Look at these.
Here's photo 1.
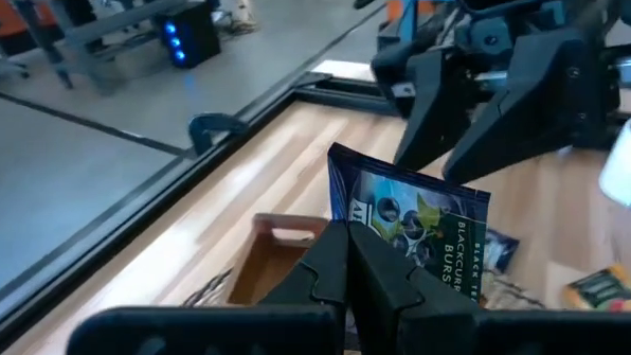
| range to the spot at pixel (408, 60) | 23 centimeters. |
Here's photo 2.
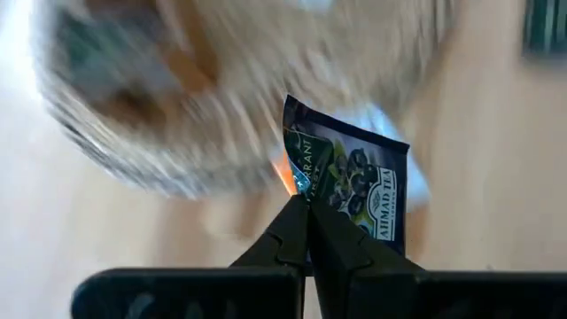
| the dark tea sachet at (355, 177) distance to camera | 12 centimeters. |
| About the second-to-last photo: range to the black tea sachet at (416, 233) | 13 centimeters. |
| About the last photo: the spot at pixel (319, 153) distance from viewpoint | 11 centimeters. |
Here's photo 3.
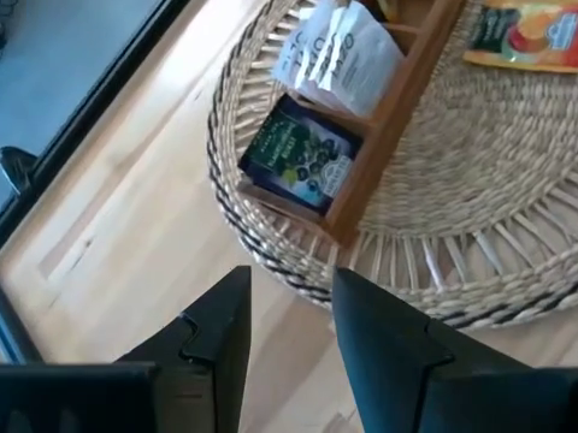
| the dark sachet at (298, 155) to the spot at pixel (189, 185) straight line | 14 centimeters. |
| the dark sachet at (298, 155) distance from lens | 29 centimeters. |
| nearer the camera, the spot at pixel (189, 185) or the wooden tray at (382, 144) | The wooden tray at (382, 144). |
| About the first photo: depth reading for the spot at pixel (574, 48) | 15 centimeters. |
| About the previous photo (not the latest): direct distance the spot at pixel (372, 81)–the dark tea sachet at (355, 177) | 10 centimeters. |
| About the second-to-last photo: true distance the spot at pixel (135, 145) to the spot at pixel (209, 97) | 7 centimeters. |
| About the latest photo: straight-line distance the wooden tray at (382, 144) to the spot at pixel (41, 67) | 220 centimeters. |
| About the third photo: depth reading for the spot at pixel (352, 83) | 27 centimeters. |
